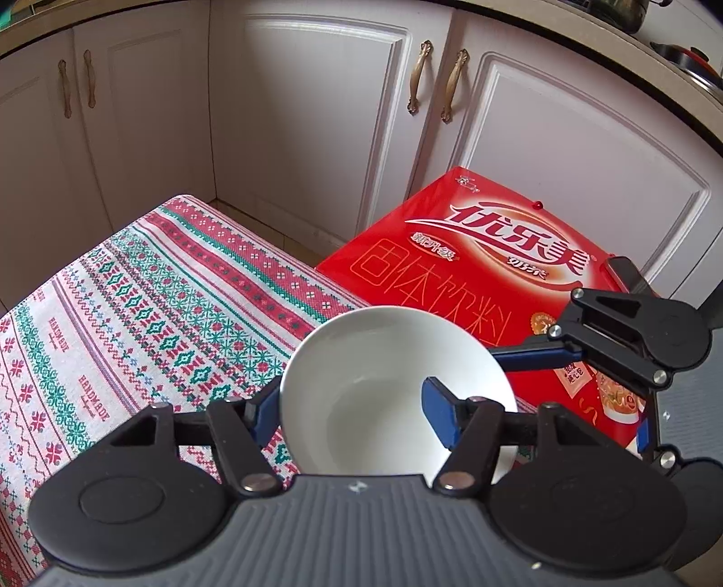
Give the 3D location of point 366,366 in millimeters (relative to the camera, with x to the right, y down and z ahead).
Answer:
(4, 33, 173)

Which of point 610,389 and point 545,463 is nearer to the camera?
point 545,463

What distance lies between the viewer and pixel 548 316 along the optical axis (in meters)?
0.285

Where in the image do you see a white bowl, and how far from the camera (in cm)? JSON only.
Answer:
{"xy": [375, 357], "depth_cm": 17.5}

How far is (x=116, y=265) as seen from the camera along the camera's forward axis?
22.9 centimetres

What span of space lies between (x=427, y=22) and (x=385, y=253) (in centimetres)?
43.1

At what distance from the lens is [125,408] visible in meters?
0.161

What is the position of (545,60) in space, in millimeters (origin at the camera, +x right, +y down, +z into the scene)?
(287, -374, 354)

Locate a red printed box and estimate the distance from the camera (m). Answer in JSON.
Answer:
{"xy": [475, 271], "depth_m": 0.303}

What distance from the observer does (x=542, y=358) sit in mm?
151

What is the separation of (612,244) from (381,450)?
1.885ft

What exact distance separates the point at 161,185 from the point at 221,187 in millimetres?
223

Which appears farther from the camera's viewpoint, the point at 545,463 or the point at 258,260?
the point at 258,260

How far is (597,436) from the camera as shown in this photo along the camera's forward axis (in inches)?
2.61

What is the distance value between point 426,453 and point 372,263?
0.173m

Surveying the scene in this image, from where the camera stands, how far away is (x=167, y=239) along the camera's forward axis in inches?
10.16

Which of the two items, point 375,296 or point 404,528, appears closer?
point 404,528

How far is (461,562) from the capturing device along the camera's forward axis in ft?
0.124

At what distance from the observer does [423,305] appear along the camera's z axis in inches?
10.51
